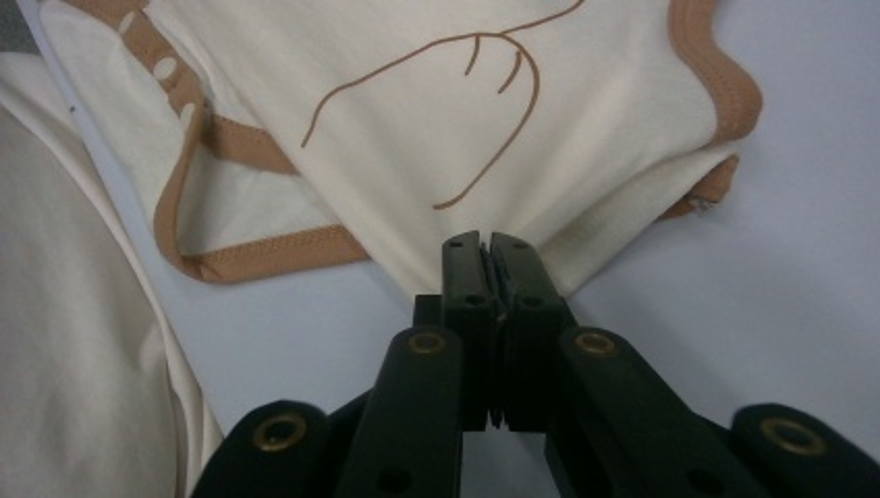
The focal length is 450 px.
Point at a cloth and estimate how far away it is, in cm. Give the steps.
Location: (532, 119)
Endpoints: (115, 146), (733, 146)
Apparent size = 733 − 115 = 618 px
Actual size ≈ 18.0 cm
Depth = focal length × actual size / apparent size = 450 × 18.0 / 618 = 13.1 cm
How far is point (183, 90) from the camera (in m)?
0.145
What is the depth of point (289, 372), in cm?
11.2
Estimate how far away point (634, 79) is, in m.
0.118
